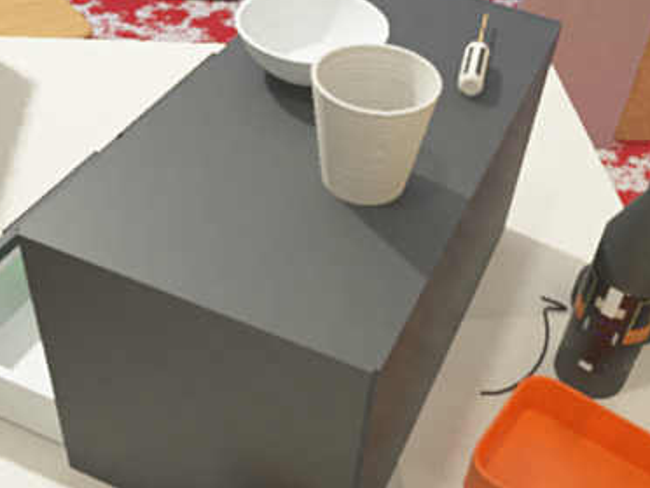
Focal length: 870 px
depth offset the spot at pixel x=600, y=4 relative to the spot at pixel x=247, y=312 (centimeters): 164
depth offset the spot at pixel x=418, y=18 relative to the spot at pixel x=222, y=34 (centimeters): -199
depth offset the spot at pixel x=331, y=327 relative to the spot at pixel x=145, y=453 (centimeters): -16
